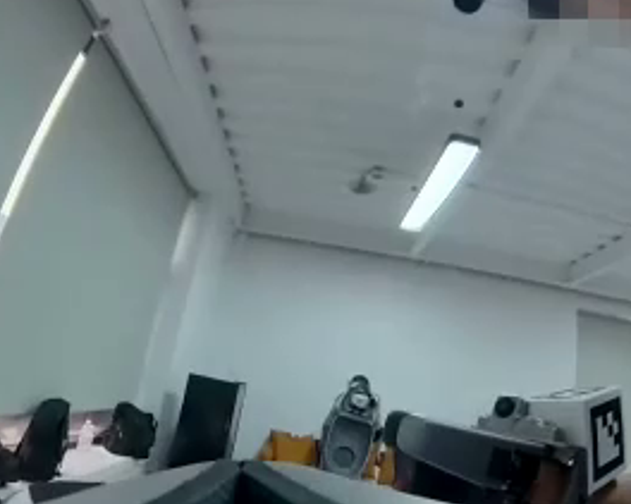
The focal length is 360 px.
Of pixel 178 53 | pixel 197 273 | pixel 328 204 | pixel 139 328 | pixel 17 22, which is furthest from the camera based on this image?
pixel 328 204

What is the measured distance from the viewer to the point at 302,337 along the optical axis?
343.4 centimetres

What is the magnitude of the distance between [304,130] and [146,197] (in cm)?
123.5

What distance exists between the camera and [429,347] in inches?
137.98

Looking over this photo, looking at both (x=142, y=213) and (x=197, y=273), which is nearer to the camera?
(x=142, y=213)

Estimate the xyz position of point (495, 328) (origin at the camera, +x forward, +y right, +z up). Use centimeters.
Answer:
(364.0, 188.5, -75.2)

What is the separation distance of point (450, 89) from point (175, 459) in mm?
3030

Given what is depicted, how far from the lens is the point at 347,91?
225.2 centimetres

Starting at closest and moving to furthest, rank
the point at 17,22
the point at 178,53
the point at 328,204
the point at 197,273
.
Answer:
the point at 17,22, the point at 178,53, the point at 197,273, the point at 328,204

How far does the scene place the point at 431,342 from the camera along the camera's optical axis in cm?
352.4

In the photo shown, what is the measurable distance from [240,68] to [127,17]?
0.784 metres

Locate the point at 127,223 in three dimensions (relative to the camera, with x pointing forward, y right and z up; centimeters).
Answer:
(203.6, -114.9, 19.8)

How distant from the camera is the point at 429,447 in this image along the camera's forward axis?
0.196 meters

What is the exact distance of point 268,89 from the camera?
2295 millimetres

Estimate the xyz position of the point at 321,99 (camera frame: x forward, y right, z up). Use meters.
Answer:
(2.333, 0.061, 1.004)

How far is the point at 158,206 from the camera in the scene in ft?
8.041

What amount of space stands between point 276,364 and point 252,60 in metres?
2.556

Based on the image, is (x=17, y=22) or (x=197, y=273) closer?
(x=17, y=22)

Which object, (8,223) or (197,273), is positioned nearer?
(8,223)

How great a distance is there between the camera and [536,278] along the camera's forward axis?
3751 mm

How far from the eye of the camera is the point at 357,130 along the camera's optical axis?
8.427 feet

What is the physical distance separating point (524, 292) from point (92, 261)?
4101 mm

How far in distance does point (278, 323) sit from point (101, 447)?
1978mm
